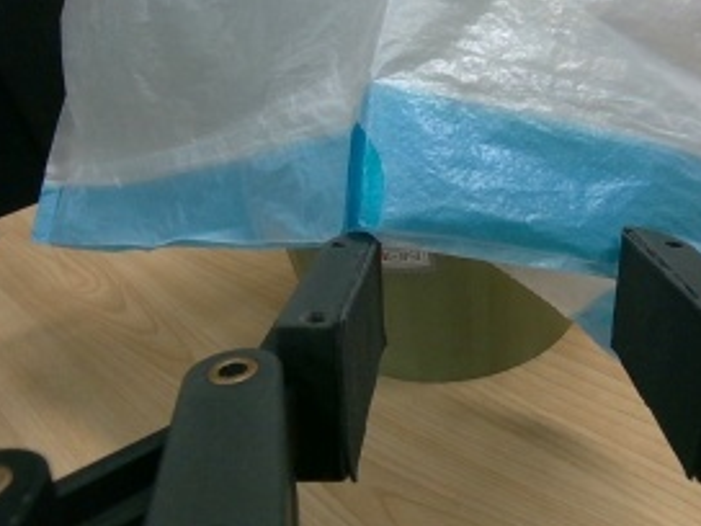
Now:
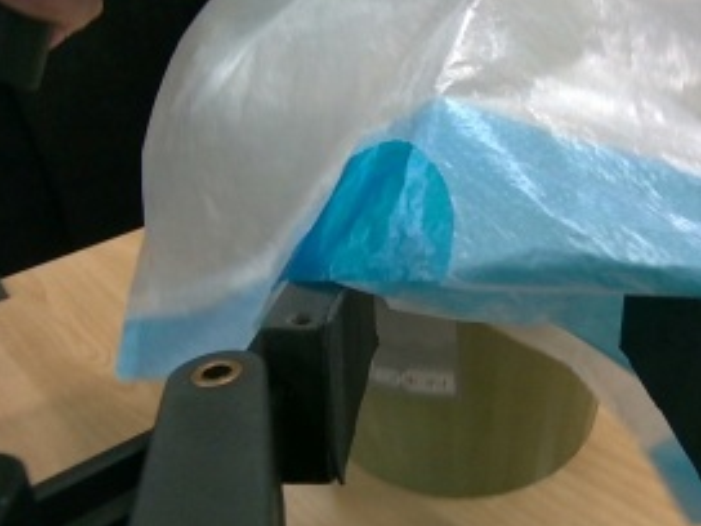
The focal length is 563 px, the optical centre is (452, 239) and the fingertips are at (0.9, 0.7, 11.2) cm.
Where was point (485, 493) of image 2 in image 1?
[472, 377]
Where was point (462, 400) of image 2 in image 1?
[438, 274]
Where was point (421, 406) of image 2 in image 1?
[399, 284]
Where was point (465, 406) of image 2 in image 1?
[441, 280]
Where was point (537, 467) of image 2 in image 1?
[523, 351]
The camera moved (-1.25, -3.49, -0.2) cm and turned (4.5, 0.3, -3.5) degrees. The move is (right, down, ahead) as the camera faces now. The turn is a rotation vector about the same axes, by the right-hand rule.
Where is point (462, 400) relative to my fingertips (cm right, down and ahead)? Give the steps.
Same point in image 1: (438, 274)
Lens distortion: small
Corrected for the turn = (438, 274) rotated by (-4.5, -0.3, 3.5) degrees = (431, 318)
Disparity in y = 318 - 400 = -82 px
Pixels from centre = 318 - 239 = 79 px
Depth = (focal length * move down - pixels from centre * move ahead) / disparity = (563 * (-3.49) - 79 * (-0.2)) / (-82) = (-1964.87 - (-15.8)) / (-82) = -1949.07 / (-82) = 23.8 cm
Right of the camera = (x - centre x) * depth / focal length = (462 - 452) * 23.8 / 563 = 0.4 cm
Down from the camera = (y - centre y) * depth / focal length = (400 - 239) * 23.8 / 563 = 6.8 cm
From the fingertips = (right, down, depth) - fingertips = (0.4, 6.8, 23.8) - (0.9, 0.7, 11.2) = (-0.5, 6.1, 12.6) cm
If I closed now, would that point be between the fingertips? no
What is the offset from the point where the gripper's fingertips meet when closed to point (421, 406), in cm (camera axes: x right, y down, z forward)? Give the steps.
Same point in image 1: (399, 284)
Lens distortion: small
Corrected for the turn = (399, 284) rotated by (-4.5, -0.3, 3.5) degrees = (391, 325)
Disparity in y = 325 - 406 = -81 px
Pixels from centre = 325 - 239 = 86 px
Depth = (focal length * move down - pixels from centre * move ahead) / disparity = (563 * (-3.49) - 86 * (-0.2)) / (-81) = (-1964.87 - (-17.2)) / (-81) = -1947.67 / (-81) = 24.0 cm
Right of the camera = (x - centre x) * depth / focal length = (421 - 452) * 24.0 / 563 = -1.3 cm
Down from the camera = (y - centre y) * depth / focal length = (406 - 239) * 24.0 / 563 = 7.1 cm
From the fingertips = (right, down, depth) - fingertips = (-1.3, 7.1, 24.0) - (0.9, 0.7, 11.2) = (-2.2, 6.4, 12.8) cm
If I closed now, would that point be between the fingertips? no
